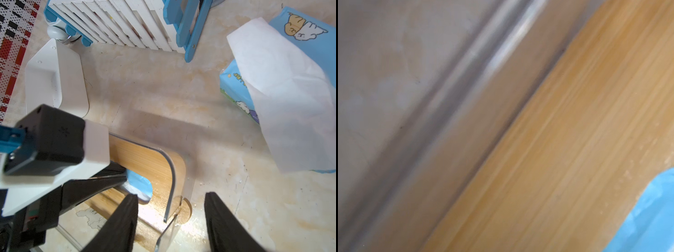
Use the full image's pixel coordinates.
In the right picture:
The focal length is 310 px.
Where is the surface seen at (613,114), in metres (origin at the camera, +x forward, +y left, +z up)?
(0.083, -0.030, 0.003)

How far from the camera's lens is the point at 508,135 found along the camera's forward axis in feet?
0.281

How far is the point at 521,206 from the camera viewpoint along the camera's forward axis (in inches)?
3.27

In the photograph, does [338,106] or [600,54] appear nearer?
[600,54]

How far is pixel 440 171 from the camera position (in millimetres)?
147

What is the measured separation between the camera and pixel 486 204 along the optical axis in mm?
84

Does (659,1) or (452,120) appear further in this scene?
(452,120)

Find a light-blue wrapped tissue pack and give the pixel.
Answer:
[657,222]

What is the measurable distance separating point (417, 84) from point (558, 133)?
8.5 centimetres

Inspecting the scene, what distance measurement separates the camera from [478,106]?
147 mm

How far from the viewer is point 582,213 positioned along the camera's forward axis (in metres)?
0.081

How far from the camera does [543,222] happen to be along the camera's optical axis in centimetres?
8.2

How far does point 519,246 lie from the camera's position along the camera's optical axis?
82 millimetres

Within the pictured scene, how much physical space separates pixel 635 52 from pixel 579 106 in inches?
0.86

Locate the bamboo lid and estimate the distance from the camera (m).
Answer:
(572, 165), 0.083 m

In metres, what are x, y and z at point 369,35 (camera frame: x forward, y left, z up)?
(0.153, 0.054, 0.035)

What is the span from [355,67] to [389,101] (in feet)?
0.061
